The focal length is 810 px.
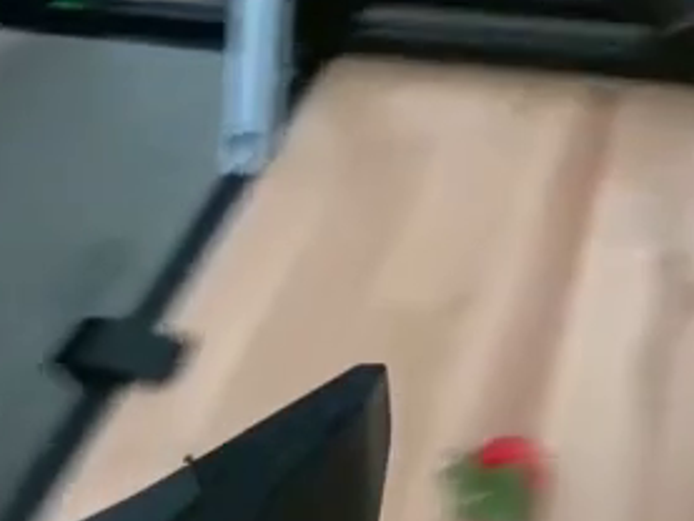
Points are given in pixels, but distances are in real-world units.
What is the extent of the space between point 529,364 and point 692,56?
0.223 metres

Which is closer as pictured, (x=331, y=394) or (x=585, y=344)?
(x=331, y=394)

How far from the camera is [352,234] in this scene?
429mm

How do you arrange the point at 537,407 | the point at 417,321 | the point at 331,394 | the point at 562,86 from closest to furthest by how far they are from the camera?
1. the point at 331,394
2. the point at 537,407
3. the point at 417,321
4. the point at 562,86

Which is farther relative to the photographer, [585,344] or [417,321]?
[417,321]

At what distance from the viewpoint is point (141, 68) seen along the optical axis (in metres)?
2.141

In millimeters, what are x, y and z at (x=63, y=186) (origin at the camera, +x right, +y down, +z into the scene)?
(-575, -155, 1884)

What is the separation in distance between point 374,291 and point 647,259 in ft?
0.434

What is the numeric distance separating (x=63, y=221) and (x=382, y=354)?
153.6 centimetres

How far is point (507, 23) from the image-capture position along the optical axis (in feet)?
1.660

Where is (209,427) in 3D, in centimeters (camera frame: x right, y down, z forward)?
(-5.6, 7.1, 36.9)

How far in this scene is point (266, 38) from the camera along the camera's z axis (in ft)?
1.577

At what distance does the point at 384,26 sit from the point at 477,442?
0.299 metres

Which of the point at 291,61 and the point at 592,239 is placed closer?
the point at 592,239

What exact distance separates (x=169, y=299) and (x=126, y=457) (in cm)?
8.6

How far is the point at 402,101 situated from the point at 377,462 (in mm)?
414

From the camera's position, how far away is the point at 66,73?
2.206 meters

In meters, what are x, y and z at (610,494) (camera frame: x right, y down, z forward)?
(0.101, 0.091, 0.302)

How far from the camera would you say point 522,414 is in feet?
1.097

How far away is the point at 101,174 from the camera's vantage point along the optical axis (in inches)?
73.71

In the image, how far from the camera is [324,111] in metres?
0.505

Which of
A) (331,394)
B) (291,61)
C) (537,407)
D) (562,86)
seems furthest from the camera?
(291,61)

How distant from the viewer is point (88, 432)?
0.382m
